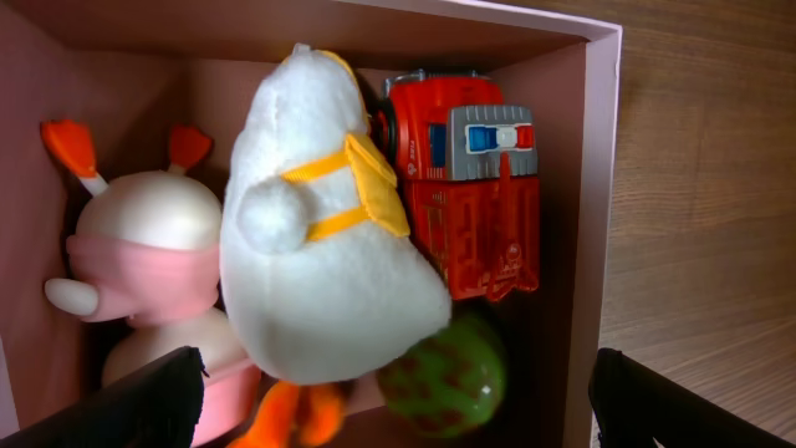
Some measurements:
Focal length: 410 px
Q: On which side of the gripper's jaws does the green ball appear in the photo, left or right?
A: right
Q: fingertips to the left of the red fire truck? (Y/N)
A: Y
Q: In the camera image, is the red fire truck up or down from the green ball?
A: up
